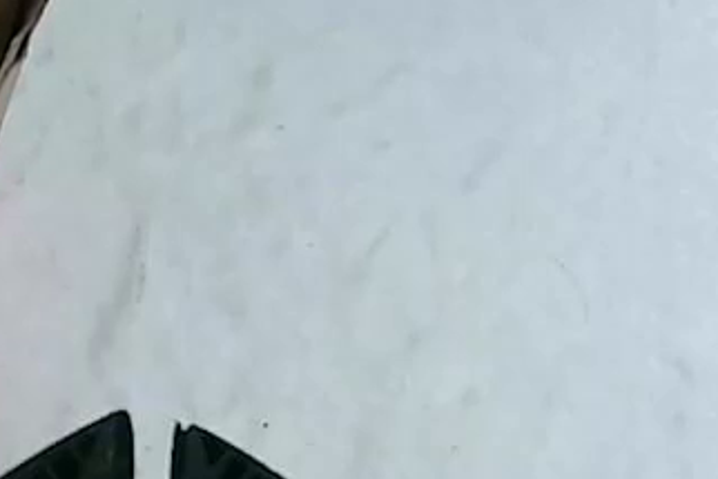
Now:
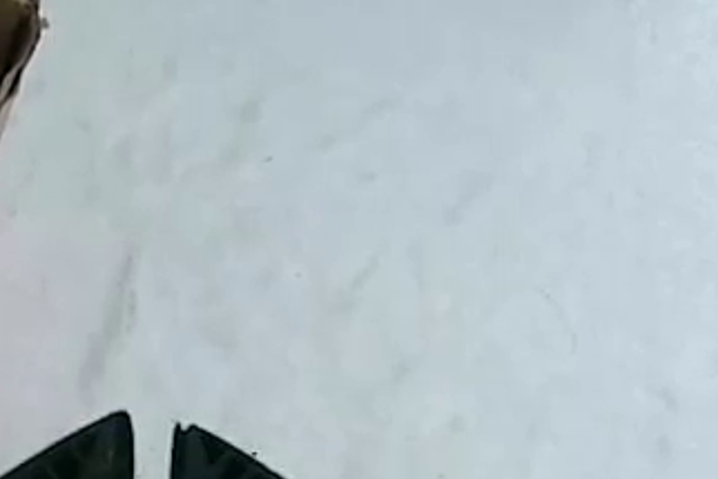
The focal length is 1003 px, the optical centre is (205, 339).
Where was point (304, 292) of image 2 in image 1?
[316, 263]
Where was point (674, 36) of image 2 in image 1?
[695, 1]
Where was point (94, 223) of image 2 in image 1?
[104, 192]
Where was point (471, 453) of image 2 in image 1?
[485, 425]
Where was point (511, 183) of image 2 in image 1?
[528, 151]
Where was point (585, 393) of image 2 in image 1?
[601, 365]
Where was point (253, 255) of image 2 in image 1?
[264, 224]
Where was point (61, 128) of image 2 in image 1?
[70, 94]
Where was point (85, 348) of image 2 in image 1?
[95, 319]
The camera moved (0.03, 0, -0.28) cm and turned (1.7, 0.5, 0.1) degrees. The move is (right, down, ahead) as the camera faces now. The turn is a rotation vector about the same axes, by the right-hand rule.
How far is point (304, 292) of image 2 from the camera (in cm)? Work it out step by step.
In image 1: (316, 263)
Lens distortion: small
Without the rotation = (316, 263) rotated by (-1.7, -0.5, -0.1) degrees = (307, 293)
Shift in x = 307 - 304 = 3 px, too small to triangulate
Estimated depth ≈ 23.4 cm
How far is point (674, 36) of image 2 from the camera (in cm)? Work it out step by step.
In image 1: (695, 1)
Lens distortion: small
Without the rotation = (695, 1) rotated by (-1.7, -0.5, -0.1) degrees = (679, 34)
Shift in x = 679 - 674 = 5 px, too small to triangulate
Estimated depth ≈ 35.0 cm
